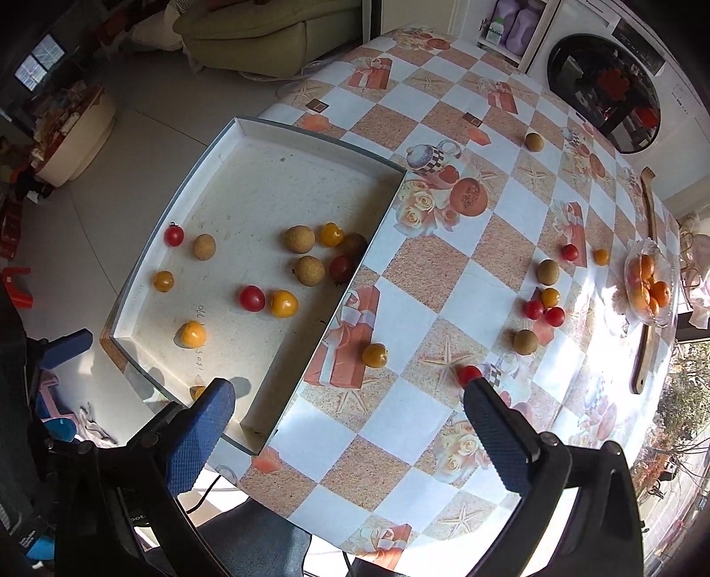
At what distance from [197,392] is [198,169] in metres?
0.235

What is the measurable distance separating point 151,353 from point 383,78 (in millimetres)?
464

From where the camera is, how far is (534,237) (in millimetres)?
249

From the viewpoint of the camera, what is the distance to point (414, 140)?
0.896ft

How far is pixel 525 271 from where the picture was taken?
24.4 cm

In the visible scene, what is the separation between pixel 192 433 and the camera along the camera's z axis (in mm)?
72

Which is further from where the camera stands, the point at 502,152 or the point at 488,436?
the point at 502,152

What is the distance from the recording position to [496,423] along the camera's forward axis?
7.9 centimetres

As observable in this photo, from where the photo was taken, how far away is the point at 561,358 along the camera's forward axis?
0.747 feet

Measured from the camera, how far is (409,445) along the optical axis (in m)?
0.225

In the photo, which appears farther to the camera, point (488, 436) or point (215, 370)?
point (215, 370)

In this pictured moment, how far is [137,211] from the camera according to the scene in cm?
91.6

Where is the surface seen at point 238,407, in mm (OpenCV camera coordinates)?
(-105, 100, 233)

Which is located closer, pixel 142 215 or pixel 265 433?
pixel 265 433

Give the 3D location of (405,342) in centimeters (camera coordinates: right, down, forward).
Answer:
(5.1, 3.5, 24.0)

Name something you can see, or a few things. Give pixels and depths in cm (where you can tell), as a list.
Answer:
- shallow white tray [310,185]: 26.1 cm
- lone longan [534,141]: 24.9 cm
- red tomato [467,374]
- wooden stick [645,355]
- yellow tomato [375,355]: 22.3 cm
- sofa [275,31]

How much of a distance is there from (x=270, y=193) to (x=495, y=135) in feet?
0.964

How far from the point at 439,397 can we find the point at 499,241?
0.554ft
